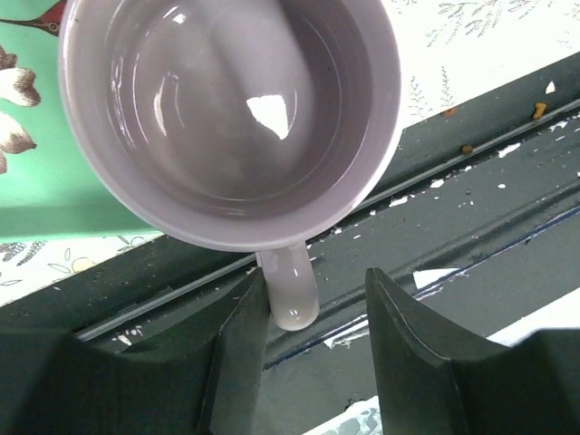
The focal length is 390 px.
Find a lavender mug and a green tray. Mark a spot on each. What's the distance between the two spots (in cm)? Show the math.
Lavender mug: pixel (240, 151), depth ≈ 16.9 cm
Green tray: pixel (24, 192), depth ≈ 17.4 cm
Difference across the image ≈ 10.1 cm
Depth difference = 17.4 − 16.9 = 0.5 cm
Total distance = √(difference across the image² + depth difference²) = √(10.1² + 0.5²) = 10.1 cm
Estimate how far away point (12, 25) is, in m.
0.156
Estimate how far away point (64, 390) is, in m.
0.035
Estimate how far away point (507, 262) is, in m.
0.250
